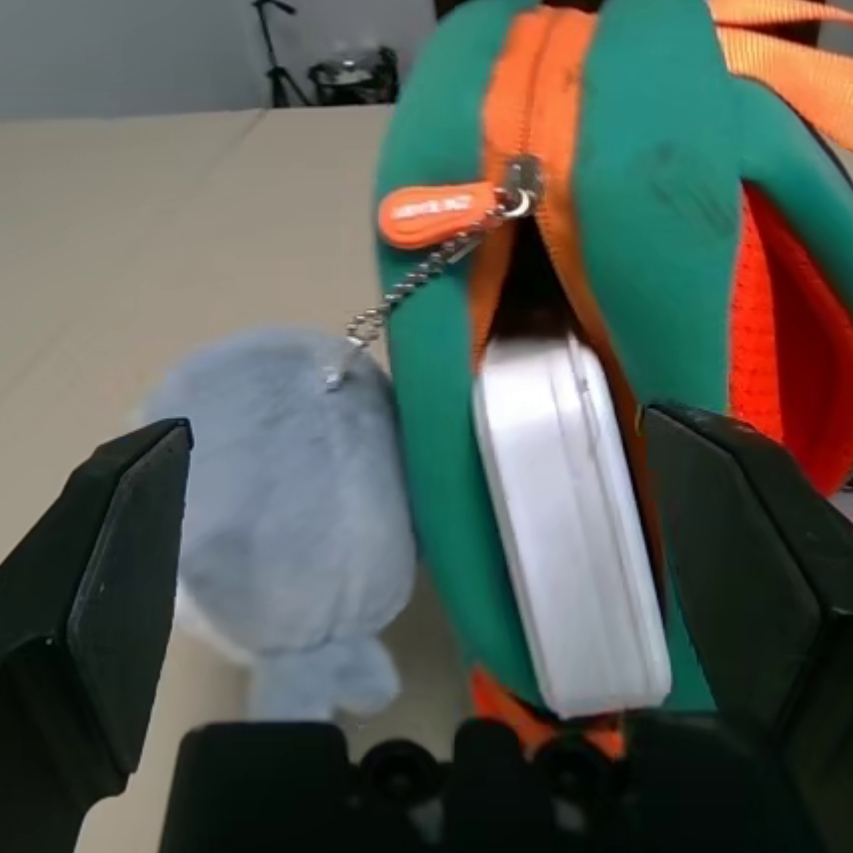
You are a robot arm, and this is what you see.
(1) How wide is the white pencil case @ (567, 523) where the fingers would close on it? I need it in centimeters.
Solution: 2.9 centimeters
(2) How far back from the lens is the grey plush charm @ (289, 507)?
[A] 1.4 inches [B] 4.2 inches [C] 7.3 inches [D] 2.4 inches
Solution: C
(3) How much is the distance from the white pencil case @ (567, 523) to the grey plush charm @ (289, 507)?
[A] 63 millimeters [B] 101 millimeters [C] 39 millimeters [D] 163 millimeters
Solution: A
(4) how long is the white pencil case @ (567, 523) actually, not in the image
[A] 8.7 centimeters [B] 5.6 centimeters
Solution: A
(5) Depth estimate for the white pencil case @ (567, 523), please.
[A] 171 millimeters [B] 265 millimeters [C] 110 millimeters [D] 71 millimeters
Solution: A
